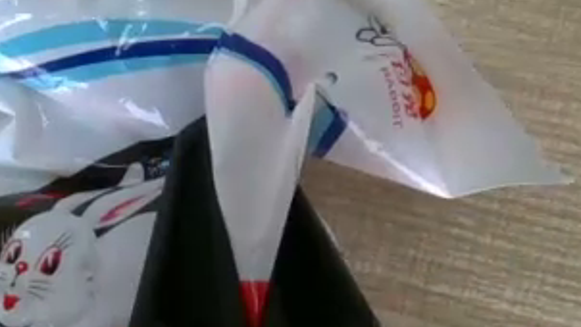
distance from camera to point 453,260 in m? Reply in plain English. About 0.150 meters from the camera.
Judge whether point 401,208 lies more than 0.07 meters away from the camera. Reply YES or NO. YES
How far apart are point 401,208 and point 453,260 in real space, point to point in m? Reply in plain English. Roughly 0.016 meters.
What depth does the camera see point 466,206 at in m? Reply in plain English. Maybe 0.150 meters.
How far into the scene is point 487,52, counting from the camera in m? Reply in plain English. 0.149 meters from the camera.
